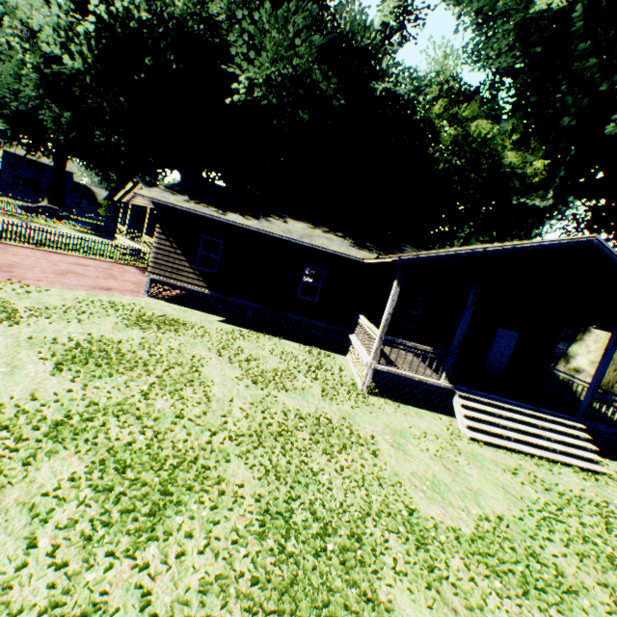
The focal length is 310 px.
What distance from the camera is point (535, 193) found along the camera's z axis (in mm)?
22250

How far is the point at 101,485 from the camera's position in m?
4.17

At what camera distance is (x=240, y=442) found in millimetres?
5883

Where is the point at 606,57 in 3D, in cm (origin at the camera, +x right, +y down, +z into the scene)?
(1609, -1355, 1664)

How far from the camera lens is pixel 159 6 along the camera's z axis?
15.1m

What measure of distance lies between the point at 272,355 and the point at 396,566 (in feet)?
26.2

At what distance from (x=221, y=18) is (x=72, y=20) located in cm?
826

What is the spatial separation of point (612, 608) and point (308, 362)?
892 cm

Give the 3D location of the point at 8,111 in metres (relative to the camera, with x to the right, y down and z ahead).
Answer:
(-37.51, -24.62, 38.53)

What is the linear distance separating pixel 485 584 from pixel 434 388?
21.5 feet

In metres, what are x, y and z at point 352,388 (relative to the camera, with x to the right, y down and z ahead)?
(1.49, 2.73, 10.48)

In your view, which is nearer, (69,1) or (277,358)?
(277,358)

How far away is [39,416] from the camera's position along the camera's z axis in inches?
201

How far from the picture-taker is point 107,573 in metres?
3.20

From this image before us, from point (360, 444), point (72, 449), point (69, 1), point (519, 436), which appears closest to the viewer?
point (72, 449)

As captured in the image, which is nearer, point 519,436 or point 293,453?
point 293,453

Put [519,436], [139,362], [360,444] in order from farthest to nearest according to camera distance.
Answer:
[519,436] → [139,362] → [360,444]

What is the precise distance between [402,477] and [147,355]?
280 inches

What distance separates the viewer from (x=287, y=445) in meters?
6.27

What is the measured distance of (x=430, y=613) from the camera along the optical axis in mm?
3736

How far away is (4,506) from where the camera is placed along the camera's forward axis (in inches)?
140

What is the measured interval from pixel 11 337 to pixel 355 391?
9370mm

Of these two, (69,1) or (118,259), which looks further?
(118,259)
